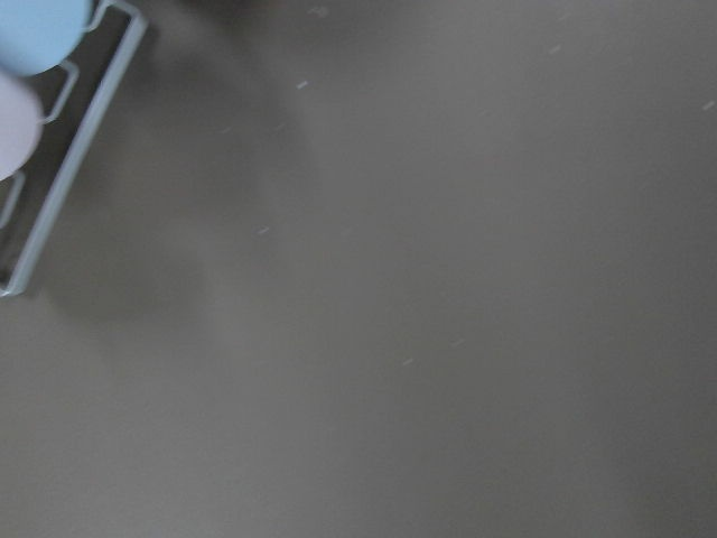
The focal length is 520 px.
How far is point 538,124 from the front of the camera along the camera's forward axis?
0.363 metres

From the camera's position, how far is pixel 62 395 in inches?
14.80

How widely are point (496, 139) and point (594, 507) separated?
0.874 ft

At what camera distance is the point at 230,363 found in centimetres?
37.2

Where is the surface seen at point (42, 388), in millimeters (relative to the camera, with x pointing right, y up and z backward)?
(-230, -84, -376)

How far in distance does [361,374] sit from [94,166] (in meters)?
0.242

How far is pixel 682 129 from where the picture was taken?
14.16 inches

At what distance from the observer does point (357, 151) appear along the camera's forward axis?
14.44 inches

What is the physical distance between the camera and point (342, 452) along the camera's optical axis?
37.0 cm

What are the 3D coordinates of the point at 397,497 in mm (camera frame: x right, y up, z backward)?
(27, -159, -369)

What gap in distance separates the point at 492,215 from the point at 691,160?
14.2cm

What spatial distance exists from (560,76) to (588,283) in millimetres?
145

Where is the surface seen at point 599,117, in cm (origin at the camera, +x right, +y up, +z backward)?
(16.7, 10.8, -36.1)

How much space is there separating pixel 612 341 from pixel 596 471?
9.2 centimetres

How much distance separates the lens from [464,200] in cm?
36.5

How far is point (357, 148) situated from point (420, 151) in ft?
0.145

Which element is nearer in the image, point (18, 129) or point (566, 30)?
point (18, 129)

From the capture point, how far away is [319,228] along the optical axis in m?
0.368

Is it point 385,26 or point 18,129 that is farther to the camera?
point 385,26

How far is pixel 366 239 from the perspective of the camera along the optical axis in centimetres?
36.7
